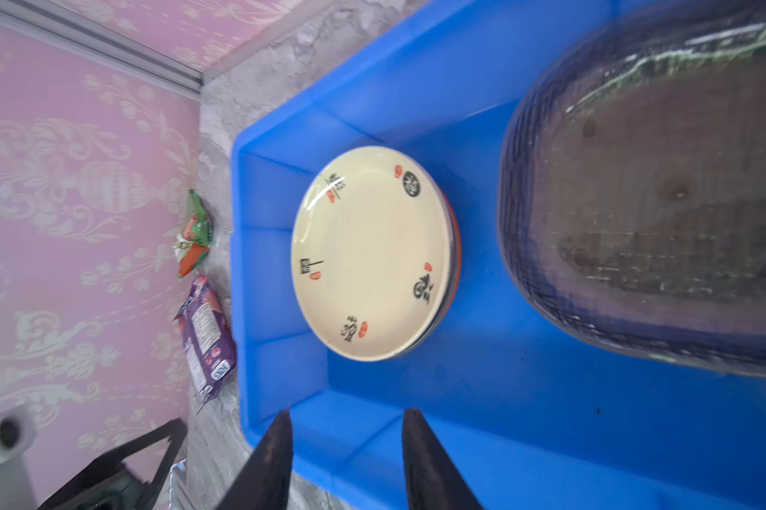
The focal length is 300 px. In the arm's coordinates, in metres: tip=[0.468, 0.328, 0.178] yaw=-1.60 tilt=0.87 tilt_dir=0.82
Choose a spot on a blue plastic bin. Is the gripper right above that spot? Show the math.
Blue plastic bin: pixel (582, 435)
Where the gripper would land: (487, 344)
Gap right in the image ~ 0.052 m
Gap up in the image ~ -0.042 m
Image right, in the arm's axes = (cos(yaw), sin(yaw)) = (cos(-1.60), sin(-1.60)) = (-0.029, -1.000)
Image up, in the arm's axes = (-sin(yaw), cos(yaw)) = (1.000, -0.029)
Move = gap right * image right + gap up * image up = 0.052 * (-0.029, -1.000) + (-0.042) * (1.000, -0.029) = (-0.044, -0.051) m
Goal = tip + move = (0.468, 0.328) + (-0.044, -0.051) = (0.424, 0.277) m
Distance to move = sqrt((-0.044)**2 + (-0.051)**2) = 0.067 m
Lined up (within 0.02 m)? 0.067 >= 0.02, so no
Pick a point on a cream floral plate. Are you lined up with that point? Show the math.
Cream floral plate: pixel (374, 235)
Where the gripper would land: (487, 344)
Gap right in the image ~ -0.080 m
Gap up in the image ~ 0.078 m
Image right, in the arm's axes = (cos(yaw), sin(yaw)) = (cos(-1.60), sin(-1.60)) = (-0.029, -1.000)
Image up, in the arm's axes = (-sin(yaw), cos(yaw)) = (1.000, -0.029)
Move = gap right * image right + gap up * image up = -0.080 * (-0.029, -1.000) + 0.078 * (1.000, -0.029) = (0.080, 0.078) m
Goal = tip + move = (0.468, 0.328) + (0.080, 0.078) = (0.548, 0.406) m
Distance to move = sqrt(0.080**2 + 0.078**2) = 0.112 m
Lined up (within 0.02 m)? 0.112 >= 0.02, so no
